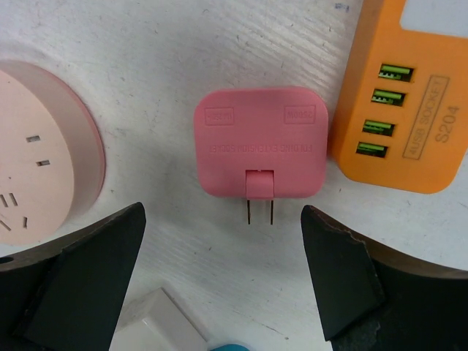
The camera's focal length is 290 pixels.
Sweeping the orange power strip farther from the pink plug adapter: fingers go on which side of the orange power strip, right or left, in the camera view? left
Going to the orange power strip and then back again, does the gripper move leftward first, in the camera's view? no
